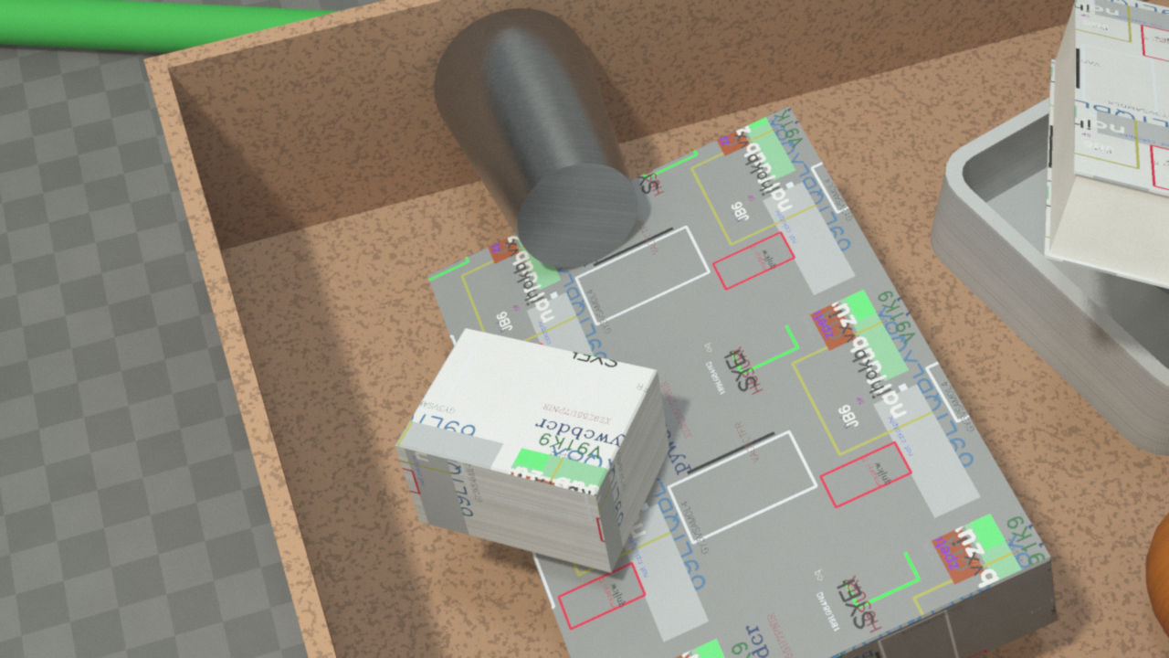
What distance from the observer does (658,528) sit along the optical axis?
621 mm

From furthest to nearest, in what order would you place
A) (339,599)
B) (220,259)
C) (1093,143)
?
(339,599), (220,259), (1093,143)

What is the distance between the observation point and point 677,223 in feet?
2.254

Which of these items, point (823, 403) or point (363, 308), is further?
point (363, 308)

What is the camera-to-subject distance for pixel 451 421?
59.9cm

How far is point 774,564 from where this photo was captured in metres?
0.602

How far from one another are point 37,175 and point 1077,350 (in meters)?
0.486

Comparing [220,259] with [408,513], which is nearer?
[220,259]

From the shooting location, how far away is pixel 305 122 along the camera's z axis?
0.745 m

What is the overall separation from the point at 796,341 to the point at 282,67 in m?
0.245

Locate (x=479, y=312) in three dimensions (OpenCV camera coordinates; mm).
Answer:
(-42, -7, 691)

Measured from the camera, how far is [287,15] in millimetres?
849

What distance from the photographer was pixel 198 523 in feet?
2.321

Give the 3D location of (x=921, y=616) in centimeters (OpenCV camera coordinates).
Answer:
(11.3, 9.7, 57.8)

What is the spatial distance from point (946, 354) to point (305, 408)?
0.279 meters

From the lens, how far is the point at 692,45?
78.9 cm

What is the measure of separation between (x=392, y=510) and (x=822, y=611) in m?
0.200
